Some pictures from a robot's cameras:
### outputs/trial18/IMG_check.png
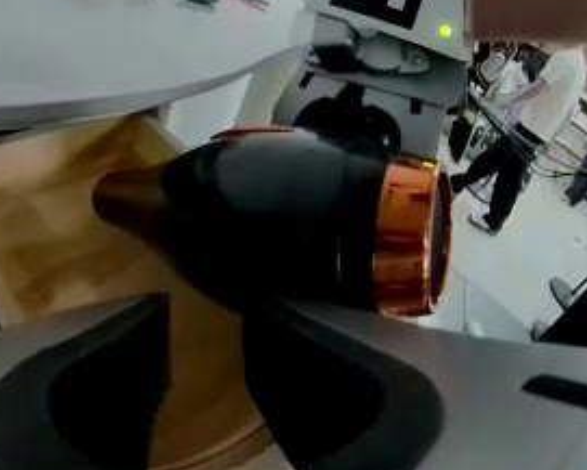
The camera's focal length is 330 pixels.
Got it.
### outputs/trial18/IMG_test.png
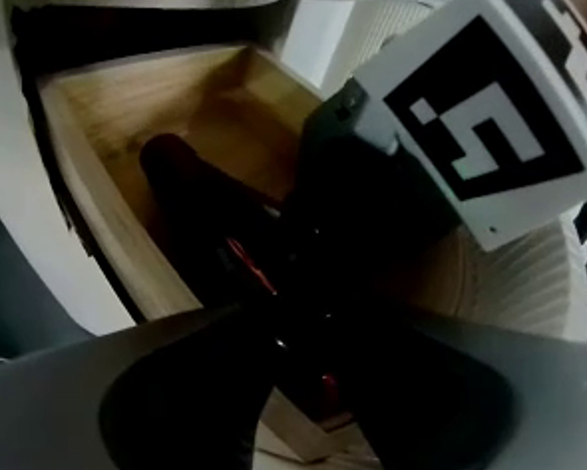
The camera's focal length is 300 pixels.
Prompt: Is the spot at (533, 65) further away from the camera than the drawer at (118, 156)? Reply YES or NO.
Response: NO

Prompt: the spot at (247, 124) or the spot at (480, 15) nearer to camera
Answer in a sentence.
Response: Of the two, the spot at (247, 124) and the spot at (480, 15), the one nearest the camera is the spot at (480, 15).

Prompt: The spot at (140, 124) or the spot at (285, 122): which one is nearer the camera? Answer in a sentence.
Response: The spot at (140, 124) and the spot at (285, 122) differ in depth, and the closer of them is the spot at (140, 124).

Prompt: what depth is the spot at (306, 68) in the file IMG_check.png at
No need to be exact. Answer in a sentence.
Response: The image puts the spot at (306, 68) in the file IMG_check.png at a depth of 21 cm.

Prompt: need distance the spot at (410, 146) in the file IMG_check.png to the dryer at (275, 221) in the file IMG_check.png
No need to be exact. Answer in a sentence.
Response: In the real scene, the spot at (410, 146) in the file IMG_check.png and the dryer at (275, 221) in the file IMG_check.png are separated by 13 cm, point to point.

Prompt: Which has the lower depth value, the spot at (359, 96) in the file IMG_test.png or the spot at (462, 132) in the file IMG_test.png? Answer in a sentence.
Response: Between the spot at (462, 132) in the file IMG_test.png and the spot at (359, 96) in the file IMG_test.png, the nearer to the camera turns out to be the spot at (462, 132) in the file IMG_test.png.

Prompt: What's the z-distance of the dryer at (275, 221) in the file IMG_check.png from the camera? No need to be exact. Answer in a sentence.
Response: The dryer at (275, 221) in the file IMG_check.png appears at a camera distance of 11 cm.

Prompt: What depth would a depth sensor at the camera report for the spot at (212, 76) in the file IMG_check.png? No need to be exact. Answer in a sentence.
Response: The estimated depth of the spot at (212, 76) in the file IMG_check.png from the camera is 17 cm.

